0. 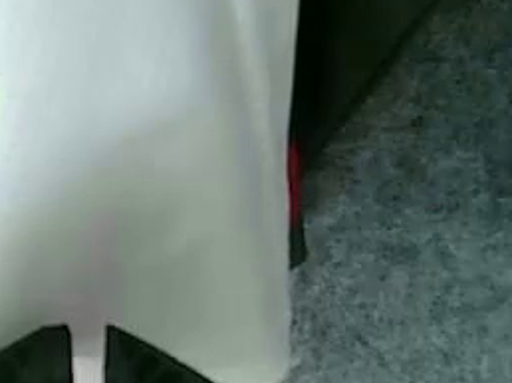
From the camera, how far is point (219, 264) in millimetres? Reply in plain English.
Roughly 120mm.

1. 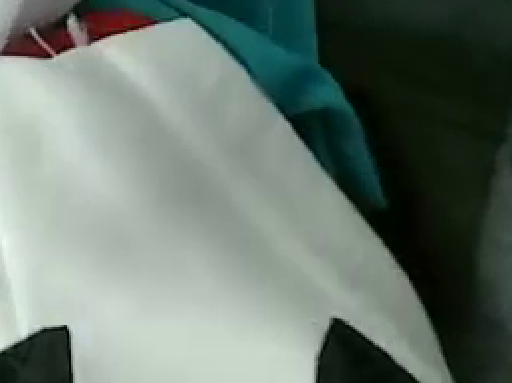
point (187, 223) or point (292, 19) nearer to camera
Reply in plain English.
Point (187, 223) is nearer the lens.

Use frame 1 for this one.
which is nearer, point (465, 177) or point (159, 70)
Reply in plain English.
point (159, 70)

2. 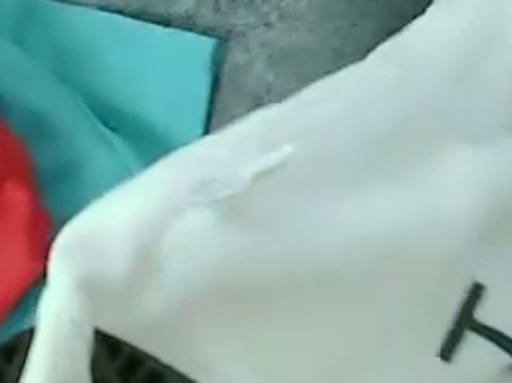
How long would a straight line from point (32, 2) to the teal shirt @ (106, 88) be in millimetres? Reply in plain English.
About 39mm.

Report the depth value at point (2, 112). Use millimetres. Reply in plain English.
It's 252mm away.

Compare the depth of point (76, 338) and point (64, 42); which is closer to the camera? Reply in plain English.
It looks like point (76, 338) is nearer.

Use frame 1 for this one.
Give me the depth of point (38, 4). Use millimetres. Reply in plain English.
182mm from the camera.

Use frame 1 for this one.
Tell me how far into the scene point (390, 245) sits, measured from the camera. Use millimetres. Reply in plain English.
Its depth is about 202mm.

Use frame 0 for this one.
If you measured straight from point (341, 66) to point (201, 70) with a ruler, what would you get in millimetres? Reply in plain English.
Roughly 59mm in a straight line.

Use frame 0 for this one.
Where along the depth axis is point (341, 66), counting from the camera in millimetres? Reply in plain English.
Depth: 155mm.

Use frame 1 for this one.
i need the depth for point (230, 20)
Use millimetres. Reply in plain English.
187mm, roughly.

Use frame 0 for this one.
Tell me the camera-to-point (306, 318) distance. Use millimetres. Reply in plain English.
177mm from the camera.

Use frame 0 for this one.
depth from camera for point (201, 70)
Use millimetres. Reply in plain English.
It's about 101mm away.

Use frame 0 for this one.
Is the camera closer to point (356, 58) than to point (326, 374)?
yes

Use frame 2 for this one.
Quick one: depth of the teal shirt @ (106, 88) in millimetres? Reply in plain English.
The camera is 280mm from the teal shirt @ (106, 88).

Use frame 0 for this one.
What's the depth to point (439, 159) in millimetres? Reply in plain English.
Approximately 172mm.

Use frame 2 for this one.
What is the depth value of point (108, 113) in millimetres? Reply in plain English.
Its depth is about 278mm.

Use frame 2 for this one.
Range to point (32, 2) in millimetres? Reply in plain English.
About 285mm from the camera.

